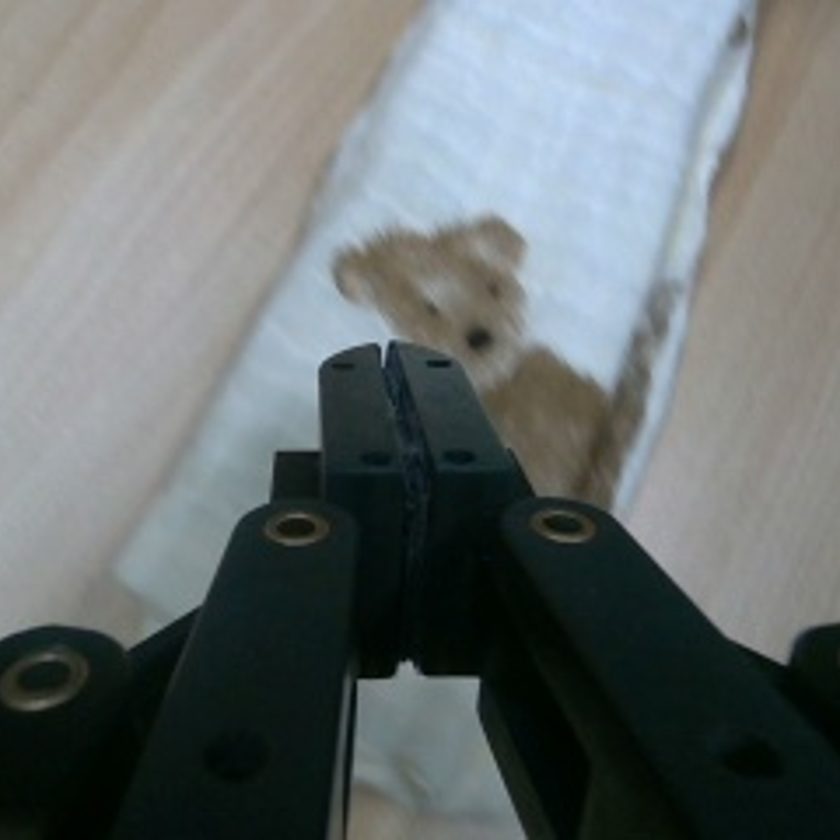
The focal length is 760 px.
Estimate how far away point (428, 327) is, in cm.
15.7
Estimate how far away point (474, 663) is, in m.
0.08
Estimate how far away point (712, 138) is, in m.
0.18
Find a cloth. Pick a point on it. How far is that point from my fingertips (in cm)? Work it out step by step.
Where the fingertips would meet: at (396, 433), depth ≈ 11.2 cm
Cloth: at (505, 229), depth ≈ 16.7 cm
Forward = object depth - fingertip depth = 16.7 - 11.2 = 5.5 cm
Right of the fingertips ≈ 2.9 cm
Down from the fingertips ≈ -4.4 cm
Distance = √(forward² + right² + down²) = √(5.5² + 2.9² + (-4.4)²) = 7.6 cm
